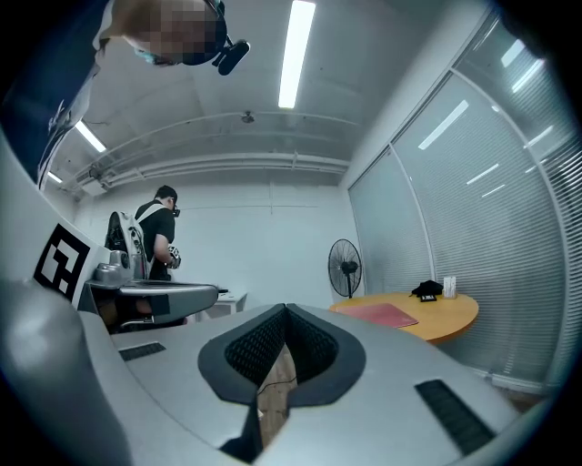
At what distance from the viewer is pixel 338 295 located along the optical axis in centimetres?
197.0

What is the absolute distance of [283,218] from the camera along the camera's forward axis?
223.1 cm

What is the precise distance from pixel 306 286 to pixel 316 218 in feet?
3.613

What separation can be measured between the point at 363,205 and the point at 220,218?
224.6cm

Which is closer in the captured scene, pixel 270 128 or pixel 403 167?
pixel 403 167

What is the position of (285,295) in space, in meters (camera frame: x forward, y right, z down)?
(1.900, -0.072, 0.861)

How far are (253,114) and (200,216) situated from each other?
5.706 ft

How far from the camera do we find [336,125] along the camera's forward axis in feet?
6.964

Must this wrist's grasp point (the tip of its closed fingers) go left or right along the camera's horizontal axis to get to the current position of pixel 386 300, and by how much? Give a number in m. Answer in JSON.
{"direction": "right", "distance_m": 0.736}

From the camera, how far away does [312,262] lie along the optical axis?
6.787 ft

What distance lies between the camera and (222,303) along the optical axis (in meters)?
1.271

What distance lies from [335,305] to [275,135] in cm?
258.6

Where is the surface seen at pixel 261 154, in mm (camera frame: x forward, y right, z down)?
(1857, -428, -1221)

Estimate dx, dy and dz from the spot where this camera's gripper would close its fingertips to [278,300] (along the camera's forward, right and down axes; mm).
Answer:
(1764, -156, 882)

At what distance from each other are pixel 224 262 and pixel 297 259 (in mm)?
1117

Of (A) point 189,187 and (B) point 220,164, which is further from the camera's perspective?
(A) point 189,187

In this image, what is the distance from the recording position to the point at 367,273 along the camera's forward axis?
1.783 m

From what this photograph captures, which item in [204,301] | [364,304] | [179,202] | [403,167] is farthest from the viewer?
[179,202]

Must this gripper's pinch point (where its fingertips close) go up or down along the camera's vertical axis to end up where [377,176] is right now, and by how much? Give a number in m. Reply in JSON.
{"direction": "up", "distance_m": 0.835}

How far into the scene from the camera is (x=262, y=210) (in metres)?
2.231

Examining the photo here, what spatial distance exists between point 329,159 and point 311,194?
680mm

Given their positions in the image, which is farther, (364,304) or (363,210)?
(363,210)

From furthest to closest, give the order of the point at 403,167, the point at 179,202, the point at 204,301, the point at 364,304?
the point at 179,202, the point at 403,167, the point at 364,304, the point at 204,301

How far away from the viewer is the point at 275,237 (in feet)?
6.985

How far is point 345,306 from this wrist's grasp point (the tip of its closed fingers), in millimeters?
1028

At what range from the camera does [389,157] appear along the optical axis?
1.300 meters

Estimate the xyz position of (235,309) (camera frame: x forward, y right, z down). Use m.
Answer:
(1.303, -0.584, 0.786)
